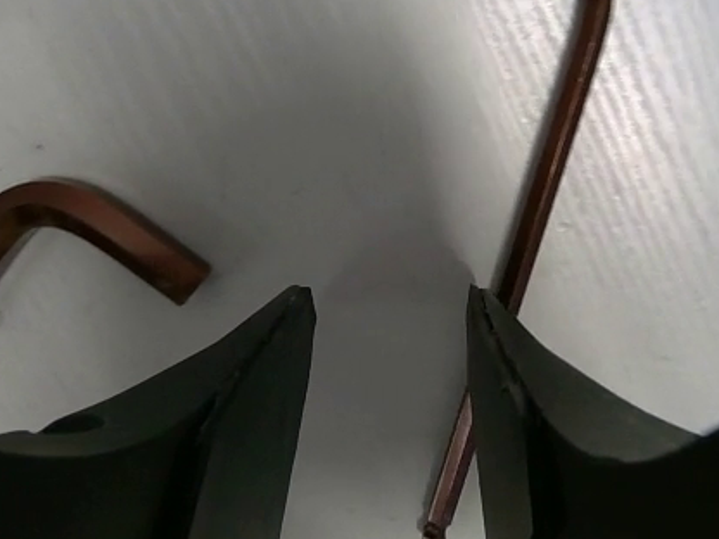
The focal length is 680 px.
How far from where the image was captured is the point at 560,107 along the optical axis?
137mm

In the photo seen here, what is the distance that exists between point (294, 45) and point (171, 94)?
28mm

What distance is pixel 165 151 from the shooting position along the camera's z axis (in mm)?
149

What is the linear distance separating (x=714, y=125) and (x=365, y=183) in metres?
0.076

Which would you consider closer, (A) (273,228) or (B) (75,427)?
(B) (75,427)

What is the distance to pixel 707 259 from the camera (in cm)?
14.5

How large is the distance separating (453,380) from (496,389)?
0.208 ft

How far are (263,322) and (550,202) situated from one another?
0.066 meters

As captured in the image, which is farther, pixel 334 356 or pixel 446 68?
pixel 334 356

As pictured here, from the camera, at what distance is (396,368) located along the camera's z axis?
0.524 feet

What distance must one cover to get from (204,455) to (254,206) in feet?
0.268

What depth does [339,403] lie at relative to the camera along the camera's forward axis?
0.538 ft

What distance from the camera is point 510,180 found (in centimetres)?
14.3

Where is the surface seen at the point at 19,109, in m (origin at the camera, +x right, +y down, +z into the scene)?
(-0.073, -0.034, 0.149)

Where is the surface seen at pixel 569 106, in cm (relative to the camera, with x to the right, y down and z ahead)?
(4.4, -3.4, 13.6)

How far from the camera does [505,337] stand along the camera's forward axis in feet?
0.363

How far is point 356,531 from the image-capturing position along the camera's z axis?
6.89 inches

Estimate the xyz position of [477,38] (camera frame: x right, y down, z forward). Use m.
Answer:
(0.024, -0.047, 0.135)

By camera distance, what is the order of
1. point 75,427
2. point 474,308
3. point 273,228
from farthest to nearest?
1. point 273,228
2. point 474,308
3. point 75,427

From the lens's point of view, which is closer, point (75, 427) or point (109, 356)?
point (75, 427)

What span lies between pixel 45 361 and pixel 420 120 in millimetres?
105

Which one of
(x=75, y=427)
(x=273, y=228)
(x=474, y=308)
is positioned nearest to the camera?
(x=75, y=427)

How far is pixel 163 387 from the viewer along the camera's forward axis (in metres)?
0.093
